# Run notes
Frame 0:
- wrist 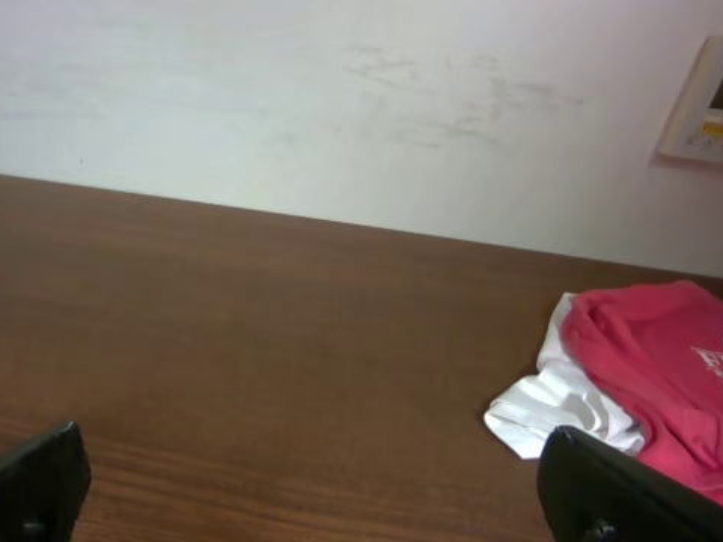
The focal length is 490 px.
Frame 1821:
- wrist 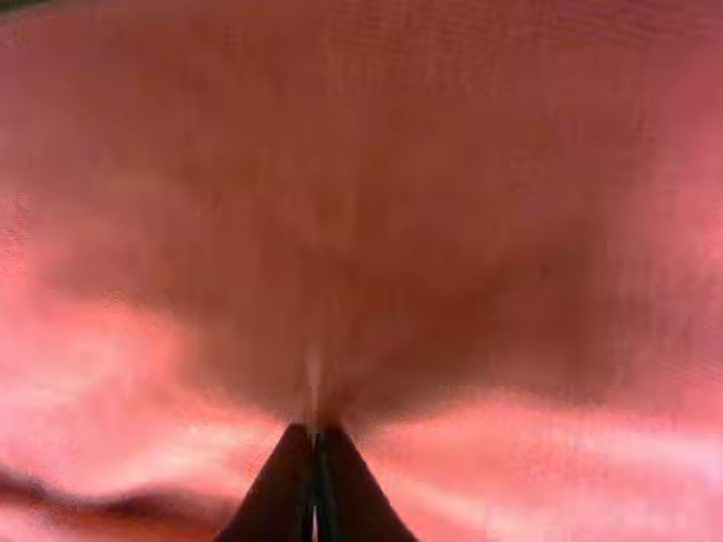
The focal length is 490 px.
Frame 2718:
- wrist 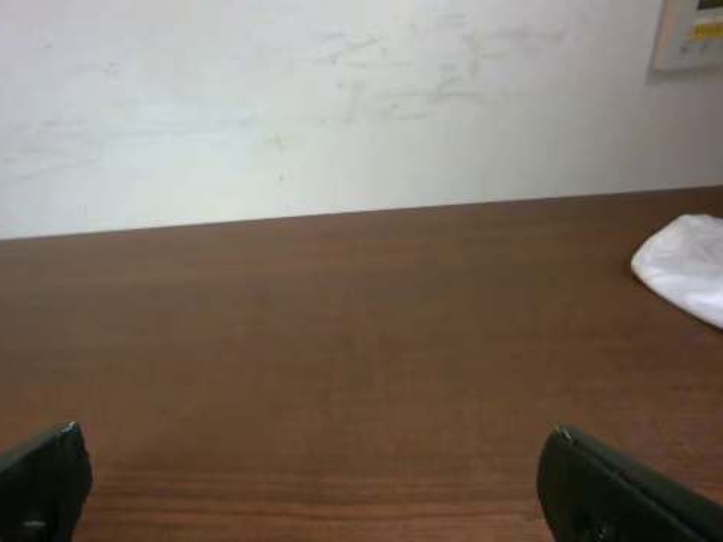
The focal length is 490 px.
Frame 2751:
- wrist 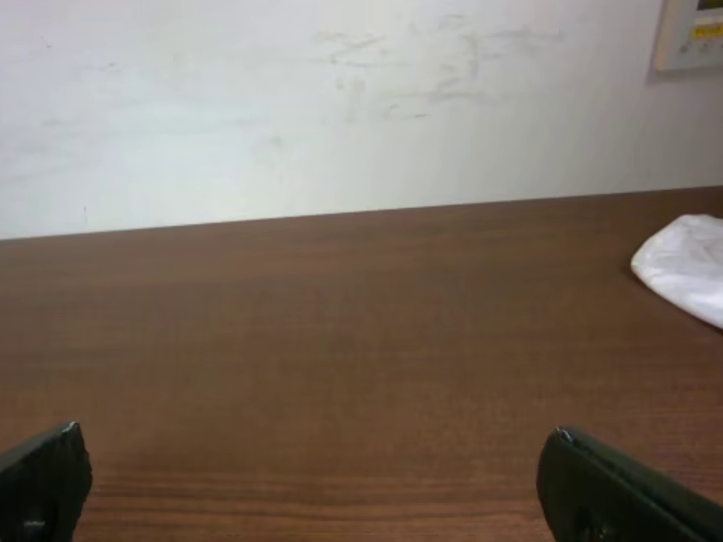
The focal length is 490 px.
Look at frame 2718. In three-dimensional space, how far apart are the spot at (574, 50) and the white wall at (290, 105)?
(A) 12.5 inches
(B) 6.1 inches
A

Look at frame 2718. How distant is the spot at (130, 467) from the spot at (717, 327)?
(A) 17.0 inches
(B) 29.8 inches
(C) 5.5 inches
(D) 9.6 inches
A

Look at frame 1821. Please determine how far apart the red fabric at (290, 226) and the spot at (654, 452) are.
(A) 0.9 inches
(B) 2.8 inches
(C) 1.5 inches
B

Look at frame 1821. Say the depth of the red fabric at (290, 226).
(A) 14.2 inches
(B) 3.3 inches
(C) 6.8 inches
B

